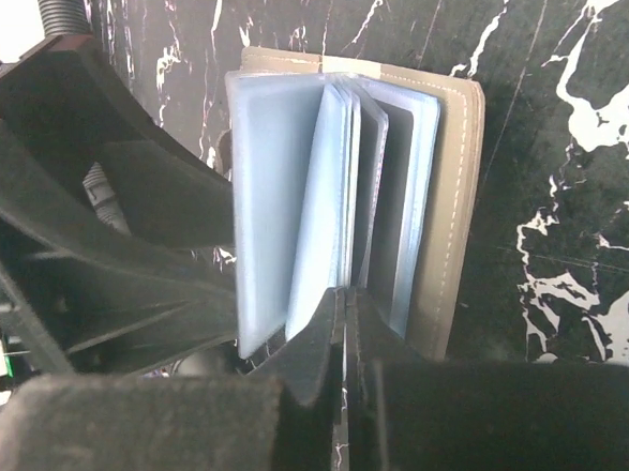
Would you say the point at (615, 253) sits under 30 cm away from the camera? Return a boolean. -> true
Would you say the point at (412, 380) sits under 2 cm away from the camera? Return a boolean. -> false
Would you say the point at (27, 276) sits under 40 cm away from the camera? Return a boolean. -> true
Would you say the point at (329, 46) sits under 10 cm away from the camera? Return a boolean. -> false
